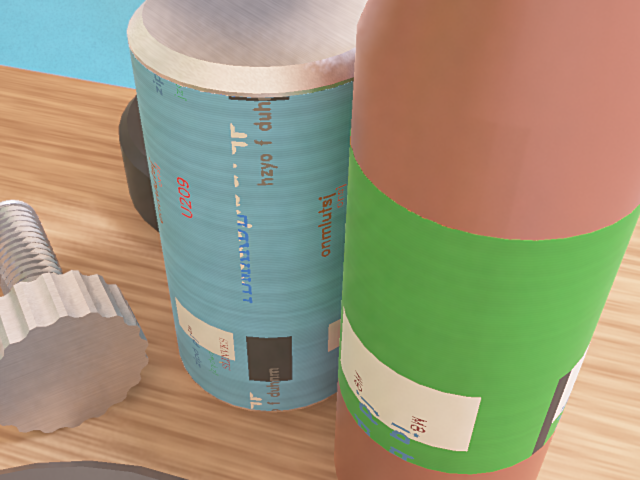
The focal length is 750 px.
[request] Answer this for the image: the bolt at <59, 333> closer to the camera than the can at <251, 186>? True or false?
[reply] False
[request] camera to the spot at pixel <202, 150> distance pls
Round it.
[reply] 17 centimeters
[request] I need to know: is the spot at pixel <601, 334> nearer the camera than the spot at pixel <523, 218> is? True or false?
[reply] False
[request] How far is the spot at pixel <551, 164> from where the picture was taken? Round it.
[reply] 12 centimeters
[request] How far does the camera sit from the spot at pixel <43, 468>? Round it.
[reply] 20 centimeters
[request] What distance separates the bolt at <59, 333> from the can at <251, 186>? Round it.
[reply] 8 centimeters
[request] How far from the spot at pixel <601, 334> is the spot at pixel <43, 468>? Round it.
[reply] 19 centimeters
